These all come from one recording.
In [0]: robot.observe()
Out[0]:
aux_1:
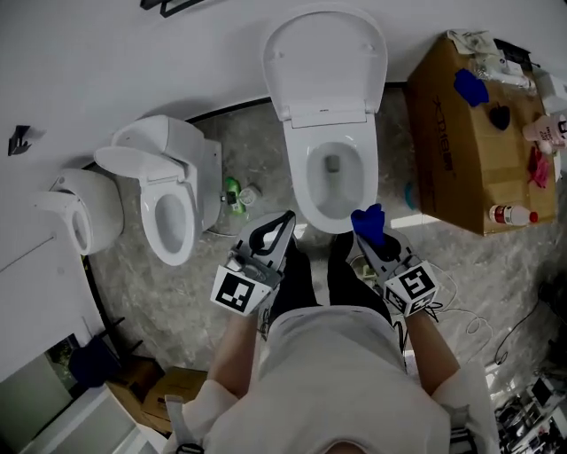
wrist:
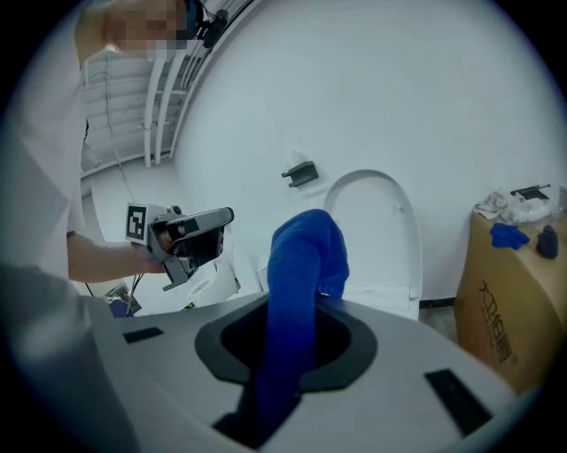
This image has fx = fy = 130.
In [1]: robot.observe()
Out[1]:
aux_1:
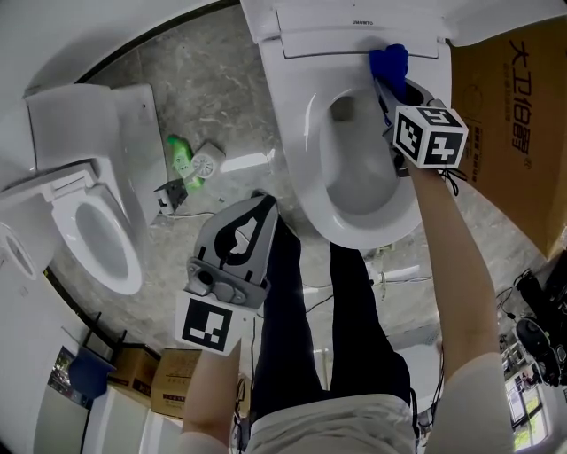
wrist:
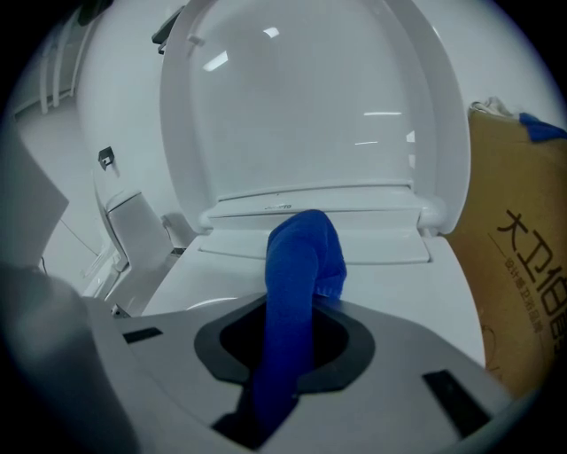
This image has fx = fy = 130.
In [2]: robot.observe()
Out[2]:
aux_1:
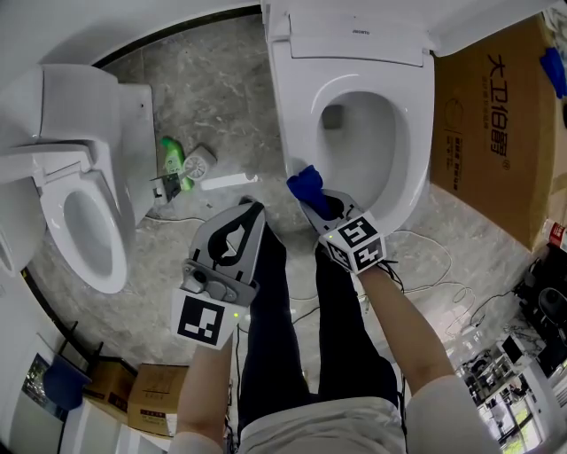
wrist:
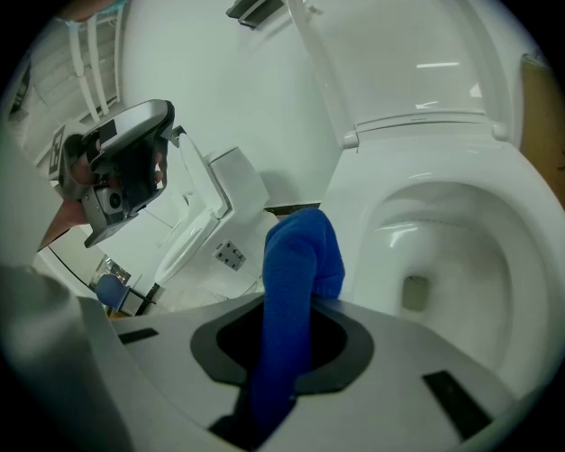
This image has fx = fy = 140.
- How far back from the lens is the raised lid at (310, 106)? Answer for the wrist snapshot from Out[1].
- Around 12.5 cm
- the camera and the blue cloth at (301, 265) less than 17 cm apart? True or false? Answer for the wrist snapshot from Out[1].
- True
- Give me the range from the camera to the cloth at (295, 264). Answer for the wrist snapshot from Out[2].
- Around 8.2 cm
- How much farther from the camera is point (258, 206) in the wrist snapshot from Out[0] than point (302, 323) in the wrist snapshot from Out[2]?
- 98.5 cm
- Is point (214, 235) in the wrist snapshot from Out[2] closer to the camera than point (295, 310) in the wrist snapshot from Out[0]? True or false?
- False
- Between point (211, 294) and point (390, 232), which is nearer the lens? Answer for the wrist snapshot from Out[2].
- Point (390, 232)
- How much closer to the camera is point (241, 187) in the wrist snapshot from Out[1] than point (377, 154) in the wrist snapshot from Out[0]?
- 27.3 cm
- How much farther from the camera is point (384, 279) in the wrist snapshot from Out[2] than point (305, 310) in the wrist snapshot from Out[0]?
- 17.7 cm
